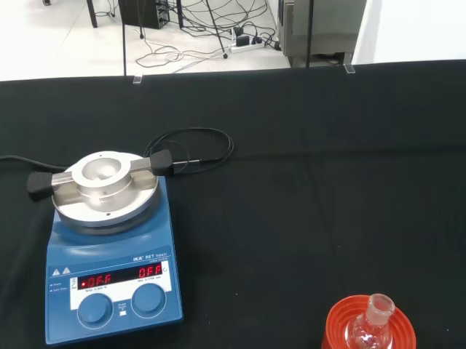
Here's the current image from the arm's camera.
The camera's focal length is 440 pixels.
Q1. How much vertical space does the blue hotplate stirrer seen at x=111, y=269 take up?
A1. Its top is 11.8 centimetres up.

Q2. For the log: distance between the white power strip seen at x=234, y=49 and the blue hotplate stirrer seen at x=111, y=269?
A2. Close to 236.3 centimetres.

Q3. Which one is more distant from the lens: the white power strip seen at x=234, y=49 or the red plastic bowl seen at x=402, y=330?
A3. Probably the white power strip.

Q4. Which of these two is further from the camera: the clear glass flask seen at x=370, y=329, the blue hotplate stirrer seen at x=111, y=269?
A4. Farther: the blue hotplate stirrer

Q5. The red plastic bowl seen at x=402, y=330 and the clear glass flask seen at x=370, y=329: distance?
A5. That's roughly 4.6 centimetres.

